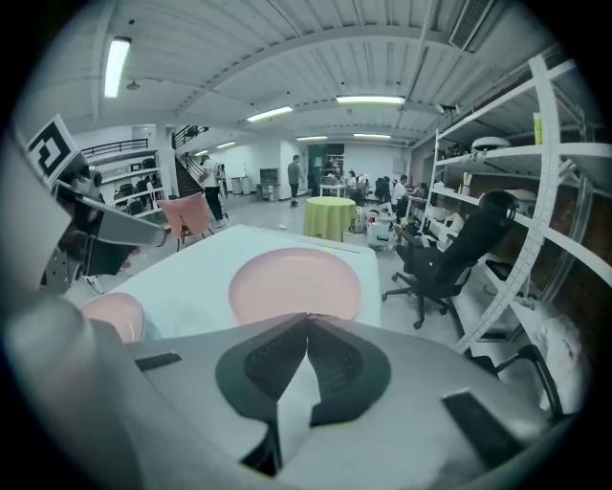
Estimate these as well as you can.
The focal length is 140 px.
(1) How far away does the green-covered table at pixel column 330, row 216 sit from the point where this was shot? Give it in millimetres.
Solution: approx. 1531 mm
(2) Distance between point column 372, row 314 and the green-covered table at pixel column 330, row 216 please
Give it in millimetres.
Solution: approx. 1369 mm
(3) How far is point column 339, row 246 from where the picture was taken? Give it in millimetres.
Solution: approx. 474 mm
